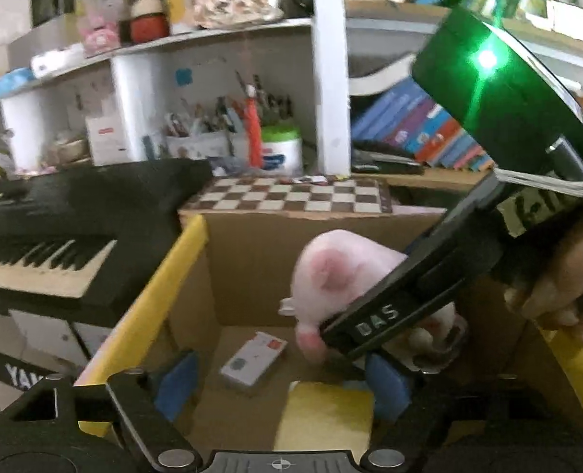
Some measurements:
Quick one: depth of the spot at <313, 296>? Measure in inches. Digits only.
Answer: 8.0
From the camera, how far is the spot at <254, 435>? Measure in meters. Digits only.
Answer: 0.221
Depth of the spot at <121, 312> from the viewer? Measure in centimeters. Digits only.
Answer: 36.8
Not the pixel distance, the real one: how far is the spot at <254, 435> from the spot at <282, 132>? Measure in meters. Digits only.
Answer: 0.530
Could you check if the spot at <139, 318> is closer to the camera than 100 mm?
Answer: No.
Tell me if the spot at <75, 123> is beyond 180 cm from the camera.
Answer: No.
